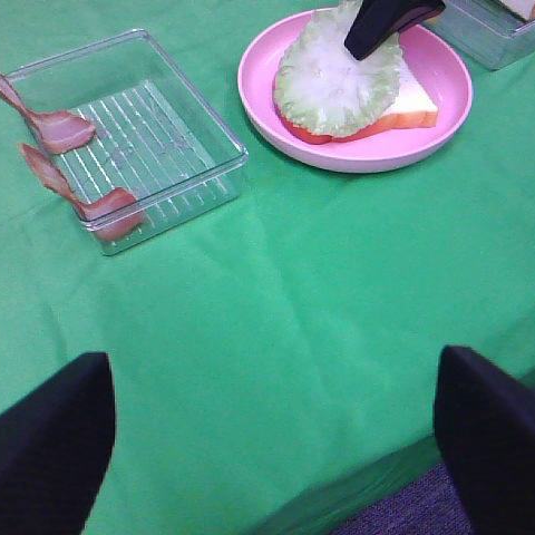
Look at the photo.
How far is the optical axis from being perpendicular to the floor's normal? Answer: 57°
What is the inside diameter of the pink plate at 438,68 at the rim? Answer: 7.9 inches
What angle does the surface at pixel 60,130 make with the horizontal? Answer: 12°
